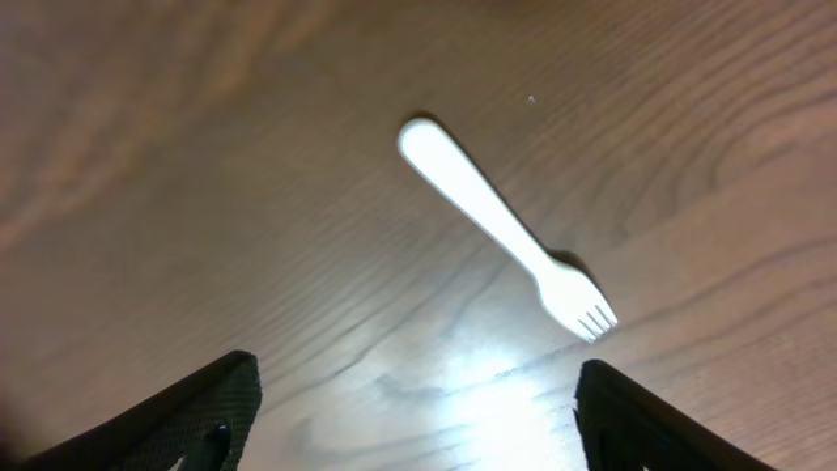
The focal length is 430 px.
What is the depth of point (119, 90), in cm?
22.0
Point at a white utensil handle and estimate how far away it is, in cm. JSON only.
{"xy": [428, 148], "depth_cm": 21.5}
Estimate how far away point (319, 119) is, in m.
0.219
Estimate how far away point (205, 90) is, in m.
0.218
